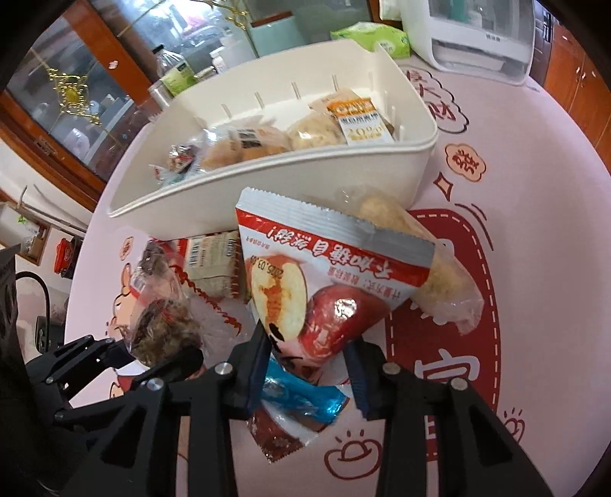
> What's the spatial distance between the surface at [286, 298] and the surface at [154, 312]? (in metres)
around 0.097 m
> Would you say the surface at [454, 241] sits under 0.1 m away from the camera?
no
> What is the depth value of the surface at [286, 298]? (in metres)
around 0.096 m
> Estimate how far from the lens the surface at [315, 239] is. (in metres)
around 0.091 m
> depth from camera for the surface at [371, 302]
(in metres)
around 0.081 m
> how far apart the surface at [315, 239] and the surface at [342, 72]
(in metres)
around 0.307 m
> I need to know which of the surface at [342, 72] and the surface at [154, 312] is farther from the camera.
the surface at [342, 72]
